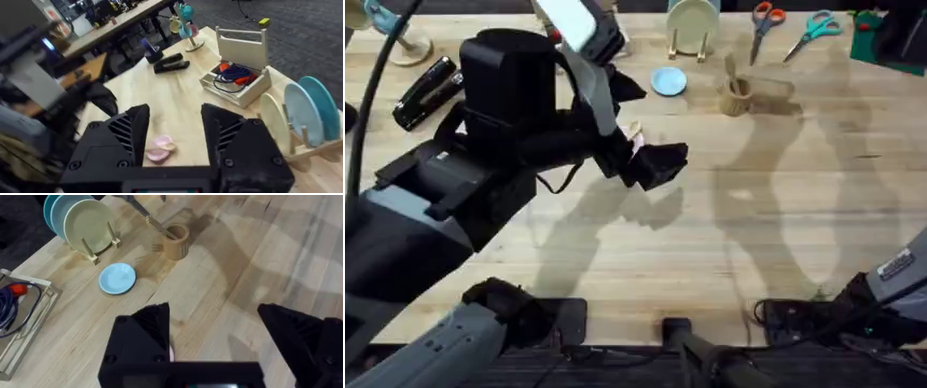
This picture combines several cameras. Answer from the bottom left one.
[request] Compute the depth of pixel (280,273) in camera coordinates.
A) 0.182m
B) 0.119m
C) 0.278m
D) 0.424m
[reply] D) 0.424m
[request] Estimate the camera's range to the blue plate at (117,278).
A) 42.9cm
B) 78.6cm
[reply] A) 42.9cm
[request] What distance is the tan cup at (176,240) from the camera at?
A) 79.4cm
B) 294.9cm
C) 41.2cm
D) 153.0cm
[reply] C) 41.2cm
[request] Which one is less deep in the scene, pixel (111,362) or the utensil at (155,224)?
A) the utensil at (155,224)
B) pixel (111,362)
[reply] B) pixel (111,362)
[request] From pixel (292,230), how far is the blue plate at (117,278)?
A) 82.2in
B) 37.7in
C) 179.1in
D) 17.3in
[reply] D) 17.3in
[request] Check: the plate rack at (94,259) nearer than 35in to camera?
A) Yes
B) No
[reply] A) Yes
